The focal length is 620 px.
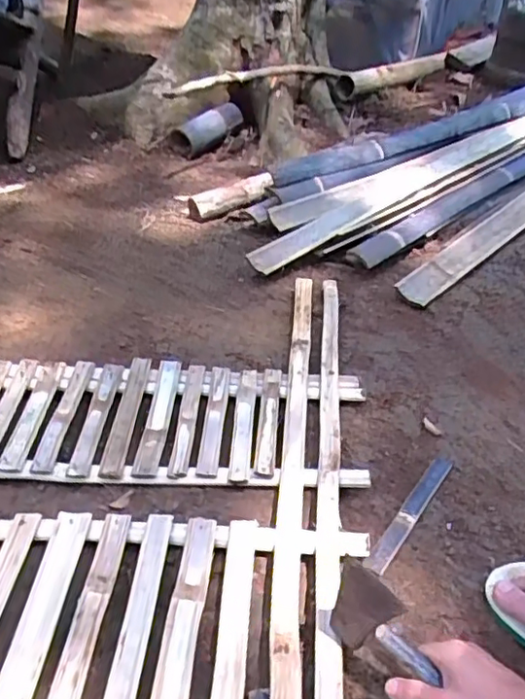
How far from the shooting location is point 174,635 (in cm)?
59.4

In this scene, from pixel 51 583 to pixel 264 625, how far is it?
22.5 cm

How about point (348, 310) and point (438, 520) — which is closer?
point (438, 520)

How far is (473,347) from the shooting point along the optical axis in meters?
1.018

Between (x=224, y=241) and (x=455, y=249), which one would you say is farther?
(x=224, y=241)

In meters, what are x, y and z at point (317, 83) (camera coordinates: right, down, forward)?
(0.163, -0.772, 1.846)

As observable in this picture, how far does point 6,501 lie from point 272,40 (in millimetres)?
1568

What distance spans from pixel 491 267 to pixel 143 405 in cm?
71.4

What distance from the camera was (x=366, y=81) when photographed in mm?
1843

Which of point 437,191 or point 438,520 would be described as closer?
point 438,520

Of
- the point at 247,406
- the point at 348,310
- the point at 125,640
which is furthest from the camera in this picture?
the point at 348,310

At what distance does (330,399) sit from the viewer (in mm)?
861

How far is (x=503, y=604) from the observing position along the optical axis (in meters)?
0.632

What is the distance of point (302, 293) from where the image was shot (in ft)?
3.532

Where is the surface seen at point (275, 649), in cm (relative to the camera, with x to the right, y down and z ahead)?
(1.3, 28.9, 57.3)

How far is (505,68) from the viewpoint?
6.131ft

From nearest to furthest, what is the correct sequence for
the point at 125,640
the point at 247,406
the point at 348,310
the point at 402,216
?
the point at 125,640 → the point at 247,406 → the point at 348,310 → the point at 402,216

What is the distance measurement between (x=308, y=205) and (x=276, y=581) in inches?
32.68

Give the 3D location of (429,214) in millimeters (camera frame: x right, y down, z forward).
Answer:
(339, -273, 1254)

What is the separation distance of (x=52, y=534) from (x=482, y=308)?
0.793 meters

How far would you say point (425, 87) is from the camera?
6.329ft

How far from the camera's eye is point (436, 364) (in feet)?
3.203

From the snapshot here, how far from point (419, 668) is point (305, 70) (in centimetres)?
169.9
